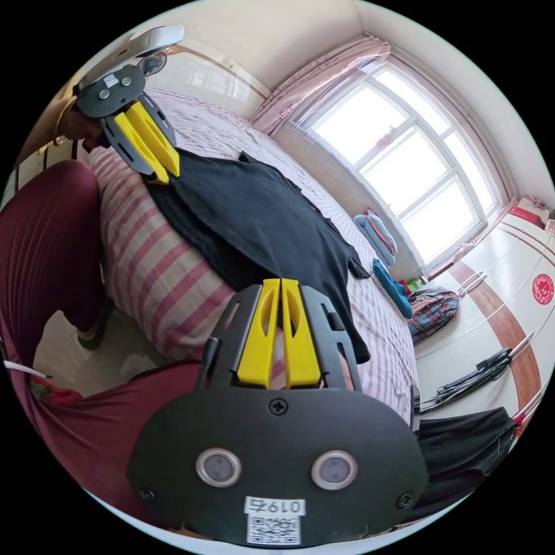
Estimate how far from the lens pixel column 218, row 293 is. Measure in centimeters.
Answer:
21 centimeters
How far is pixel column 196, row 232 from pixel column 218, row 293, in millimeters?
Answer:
100 millimeters
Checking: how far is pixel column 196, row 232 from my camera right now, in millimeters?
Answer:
217 millimeters
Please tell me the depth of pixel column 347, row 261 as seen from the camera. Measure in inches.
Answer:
23 inches
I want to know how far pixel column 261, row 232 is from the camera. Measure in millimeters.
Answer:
320 millimeters
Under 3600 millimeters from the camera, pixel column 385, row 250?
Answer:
Yes
